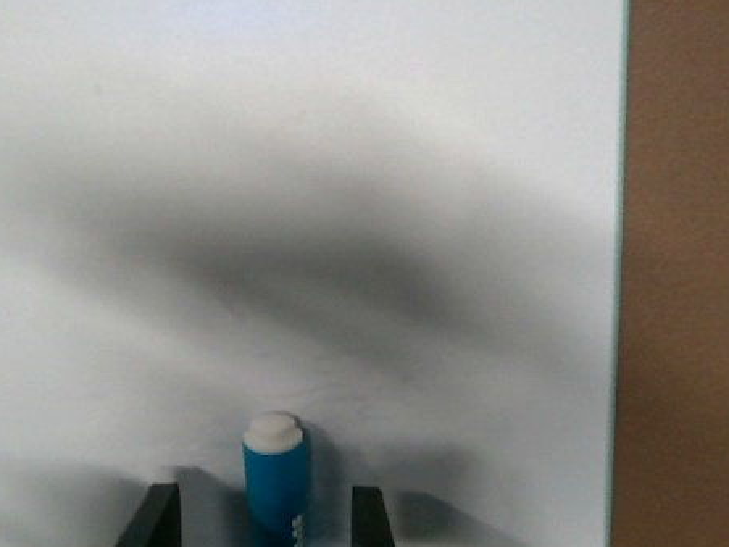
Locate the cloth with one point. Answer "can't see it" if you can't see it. can't see it
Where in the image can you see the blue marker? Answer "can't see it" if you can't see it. (274,528)
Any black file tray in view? no
